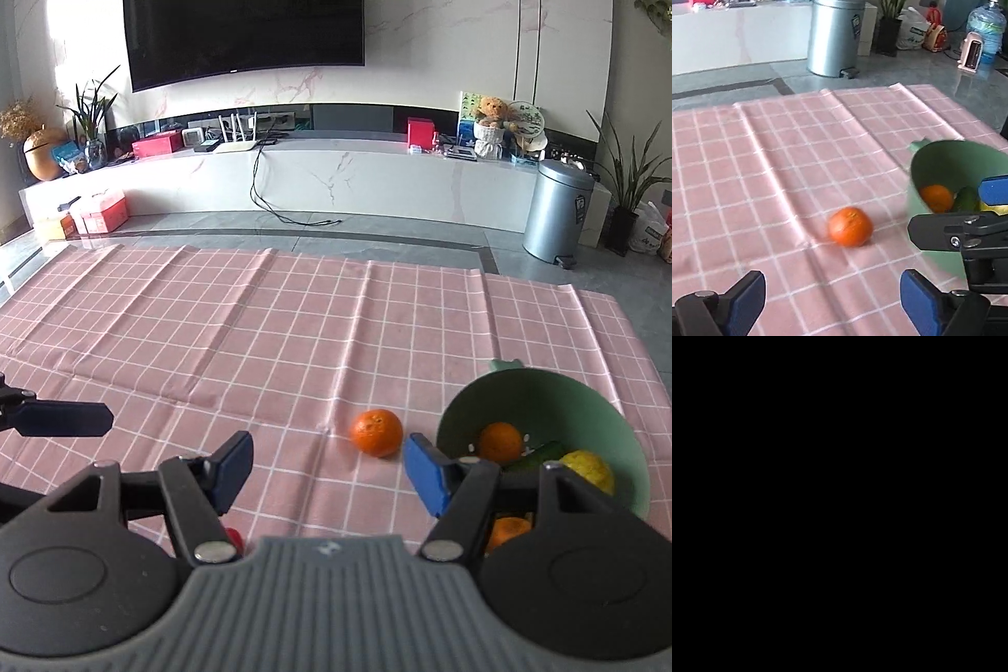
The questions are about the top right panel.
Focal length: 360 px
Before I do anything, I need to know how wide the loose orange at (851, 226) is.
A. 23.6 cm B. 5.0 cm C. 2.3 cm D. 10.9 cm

B

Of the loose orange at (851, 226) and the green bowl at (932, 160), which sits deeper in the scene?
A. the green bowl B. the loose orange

A

